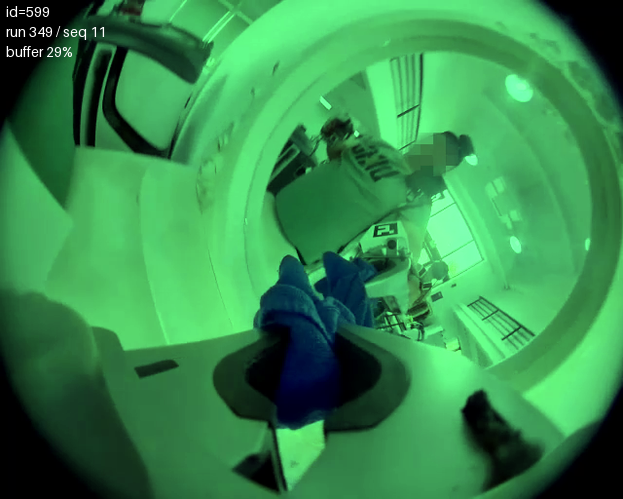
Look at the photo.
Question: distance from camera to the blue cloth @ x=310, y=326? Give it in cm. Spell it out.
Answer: nine centimetres

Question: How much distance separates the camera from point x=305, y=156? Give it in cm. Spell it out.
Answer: seventy-four centimetres

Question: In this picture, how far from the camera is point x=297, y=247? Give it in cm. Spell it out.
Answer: sixty-six centimetres

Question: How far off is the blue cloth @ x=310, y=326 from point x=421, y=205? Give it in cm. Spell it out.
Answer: sixty-three centimetres

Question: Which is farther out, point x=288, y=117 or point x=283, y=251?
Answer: point x=283, y=251

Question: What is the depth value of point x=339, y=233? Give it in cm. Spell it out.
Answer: sixty-one centimetres

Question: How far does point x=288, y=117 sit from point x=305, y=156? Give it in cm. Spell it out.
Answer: sixty-five centimetres

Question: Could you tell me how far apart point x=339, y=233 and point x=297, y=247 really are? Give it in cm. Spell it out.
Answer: twenty centimetres

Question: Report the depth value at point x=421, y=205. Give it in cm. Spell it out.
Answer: forty-nine centimetres

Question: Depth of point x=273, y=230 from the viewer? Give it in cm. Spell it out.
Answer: sixty-two centimetres

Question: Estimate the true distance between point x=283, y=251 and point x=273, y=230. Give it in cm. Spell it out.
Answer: eleven centimetres

